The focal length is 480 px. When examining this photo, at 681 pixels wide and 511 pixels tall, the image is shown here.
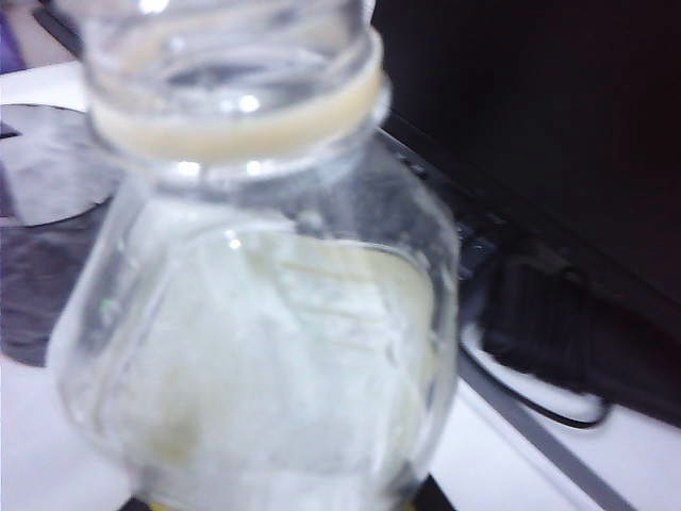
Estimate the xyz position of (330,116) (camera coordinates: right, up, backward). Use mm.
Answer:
(-15, 128, -450)

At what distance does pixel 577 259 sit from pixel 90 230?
226 millimetres

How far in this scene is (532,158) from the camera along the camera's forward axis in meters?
0.24

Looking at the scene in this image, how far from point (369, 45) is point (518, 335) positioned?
0.32 metres

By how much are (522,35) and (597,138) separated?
58 millimetres

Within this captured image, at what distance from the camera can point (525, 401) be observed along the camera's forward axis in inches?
11.01

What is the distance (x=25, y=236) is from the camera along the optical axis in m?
0.17

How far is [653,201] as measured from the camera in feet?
0.70

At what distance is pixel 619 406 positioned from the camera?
0.30 m

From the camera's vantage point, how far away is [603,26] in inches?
7.81

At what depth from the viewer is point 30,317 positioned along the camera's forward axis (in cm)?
20.0

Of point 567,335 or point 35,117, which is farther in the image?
point 567,335

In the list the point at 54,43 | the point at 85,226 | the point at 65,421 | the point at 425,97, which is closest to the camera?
the point at 85,226

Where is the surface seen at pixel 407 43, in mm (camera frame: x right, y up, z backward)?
(33, 116, -268)

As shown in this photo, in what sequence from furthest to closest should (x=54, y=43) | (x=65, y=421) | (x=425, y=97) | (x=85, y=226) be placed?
(x=54, y=43) > (x=425, y=97) > (x=65, y=421) > (x=85, y=226)

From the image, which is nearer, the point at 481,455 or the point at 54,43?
the point at 481,455

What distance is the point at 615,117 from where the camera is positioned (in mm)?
210

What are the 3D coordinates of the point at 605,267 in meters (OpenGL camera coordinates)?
(0.128, -0.007, -0.241)

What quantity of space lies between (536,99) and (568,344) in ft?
0.47

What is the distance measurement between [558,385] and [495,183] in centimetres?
12.6

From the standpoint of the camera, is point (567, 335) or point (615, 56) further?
point (567, 335)

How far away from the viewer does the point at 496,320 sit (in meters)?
0.29

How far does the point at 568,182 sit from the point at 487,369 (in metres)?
0.12
